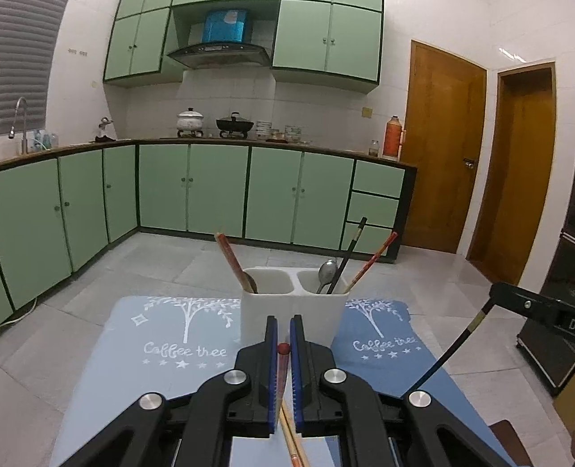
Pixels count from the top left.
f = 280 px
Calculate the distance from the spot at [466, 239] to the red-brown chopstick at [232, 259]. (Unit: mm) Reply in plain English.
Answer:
Going straight from the spot at [466, 239] to the red-brown chopstick at [232, 259] covers 2883mm.
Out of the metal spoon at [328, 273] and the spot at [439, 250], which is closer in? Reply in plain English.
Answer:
For the metal spoon at [328, 273] versus the spot at [439, 250], closer to the camera is the metal spoon at [328, 273].
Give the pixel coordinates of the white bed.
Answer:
I can't tell, because I don't see any white bed.
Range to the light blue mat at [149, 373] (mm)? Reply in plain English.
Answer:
The image puts the light blue mat at [149, 373] at a depth of 311mm.
